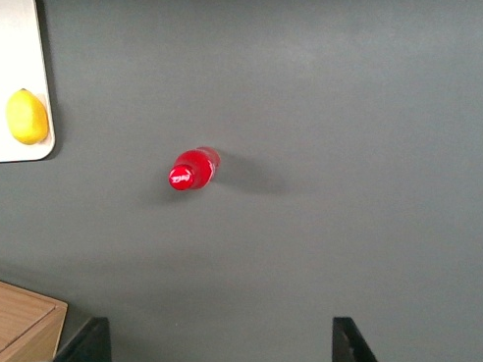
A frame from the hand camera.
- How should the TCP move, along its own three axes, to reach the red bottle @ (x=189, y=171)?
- Left by 4.9 cm, up by 4.4 cm, forward by 28.0 cm.
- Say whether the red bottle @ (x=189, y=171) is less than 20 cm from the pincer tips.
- No.
